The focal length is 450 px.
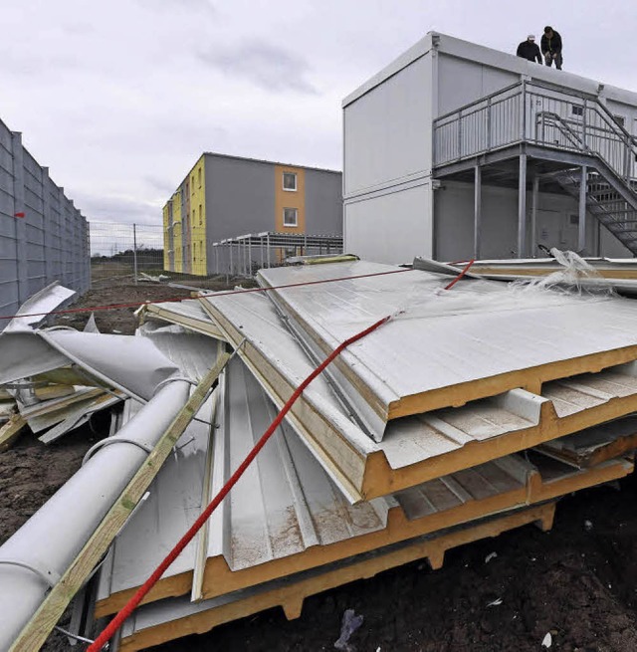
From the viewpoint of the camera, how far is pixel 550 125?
8320 millimetres

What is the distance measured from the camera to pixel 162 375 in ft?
9.35

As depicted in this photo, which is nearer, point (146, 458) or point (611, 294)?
point (146, 458)

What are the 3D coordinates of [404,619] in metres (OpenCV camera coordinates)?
(0.37, 1.25, 1.90)

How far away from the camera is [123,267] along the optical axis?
16.4m

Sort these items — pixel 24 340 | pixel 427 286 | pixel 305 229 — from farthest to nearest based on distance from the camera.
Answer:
pixel 305 229
pixel 427 286
pixel 24 340

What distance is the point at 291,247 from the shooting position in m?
18.5

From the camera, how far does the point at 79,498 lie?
1551 mm

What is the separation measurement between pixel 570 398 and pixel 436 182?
8.11 metres

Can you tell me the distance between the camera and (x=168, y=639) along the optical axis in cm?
160

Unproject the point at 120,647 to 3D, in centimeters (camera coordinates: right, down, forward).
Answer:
(-68, 110, 153)

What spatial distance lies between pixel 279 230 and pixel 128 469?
21.8 m

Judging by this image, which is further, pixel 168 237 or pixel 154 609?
pixel 168 237

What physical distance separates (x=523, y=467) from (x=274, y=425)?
1.17 metres

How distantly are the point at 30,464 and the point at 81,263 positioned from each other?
446 inches

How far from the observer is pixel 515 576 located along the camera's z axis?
6.76ft

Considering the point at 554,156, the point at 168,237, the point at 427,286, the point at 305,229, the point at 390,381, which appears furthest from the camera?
the point at 168,237

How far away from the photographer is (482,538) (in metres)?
2.07

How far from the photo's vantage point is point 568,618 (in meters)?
1.84

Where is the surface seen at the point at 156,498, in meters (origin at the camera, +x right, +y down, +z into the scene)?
(-0.73, 0.77, 2.00)

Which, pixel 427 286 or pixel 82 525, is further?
pixel 427 286

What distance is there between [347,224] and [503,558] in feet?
34.2

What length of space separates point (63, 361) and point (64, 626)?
1504mm
